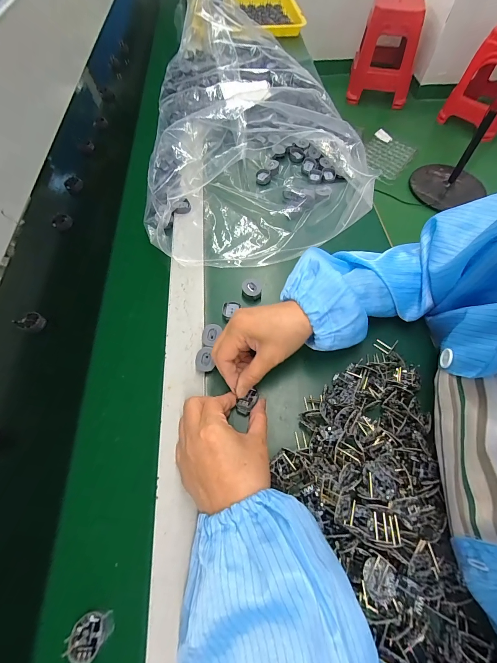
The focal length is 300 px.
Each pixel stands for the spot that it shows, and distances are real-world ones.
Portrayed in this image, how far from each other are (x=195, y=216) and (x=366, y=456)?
41.1 cm

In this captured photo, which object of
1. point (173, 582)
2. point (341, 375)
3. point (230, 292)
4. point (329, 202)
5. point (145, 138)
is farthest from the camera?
point (145, 138)

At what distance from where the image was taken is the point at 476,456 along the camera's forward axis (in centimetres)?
25.0

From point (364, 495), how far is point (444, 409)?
0.11 m

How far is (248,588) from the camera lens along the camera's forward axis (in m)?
0.23

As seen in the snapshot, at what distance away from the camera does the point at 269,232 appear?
0.46 metres

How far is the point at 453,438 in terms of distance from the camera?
283mm

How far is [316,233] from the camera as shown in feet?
1.48

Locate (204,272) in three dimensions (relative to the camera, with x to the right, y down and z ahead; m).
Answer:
(-0.061, -0.091, 0.431)

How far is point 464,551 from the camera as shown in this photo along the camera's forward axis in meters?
0.25

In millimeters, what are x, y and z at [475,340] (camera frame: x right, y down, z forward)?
(213, 5, 272)

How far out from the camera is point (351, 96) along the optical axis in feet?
5.81

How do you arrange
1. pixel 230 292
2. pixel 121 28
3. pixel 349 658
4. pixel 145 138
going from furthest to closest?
pixel 121 28 > pixel 145 138 > pixel 230 292 > pixel 349 658

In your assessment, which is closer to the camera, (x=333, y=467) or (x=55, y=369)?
(x=333, y=467)

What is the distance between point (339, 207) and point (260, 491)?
42.0cm

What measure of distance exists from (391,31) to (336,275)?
2.25 metres

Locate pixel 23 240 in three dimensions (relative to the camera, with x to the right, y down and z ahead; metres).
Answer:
(-0.431, -0.184, 0.592)

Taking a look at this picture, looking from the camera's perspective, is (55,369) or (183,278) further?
(55,369)

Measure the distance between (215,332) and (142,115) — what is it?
48.3 centimetres

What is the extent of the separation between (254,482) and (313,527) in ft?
0.19

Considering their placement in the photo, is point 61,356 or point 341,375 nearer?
point 341,375

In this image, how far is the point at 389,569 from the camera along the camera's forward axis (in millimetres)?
281

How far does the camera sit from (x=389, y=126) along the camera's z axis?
1908mm
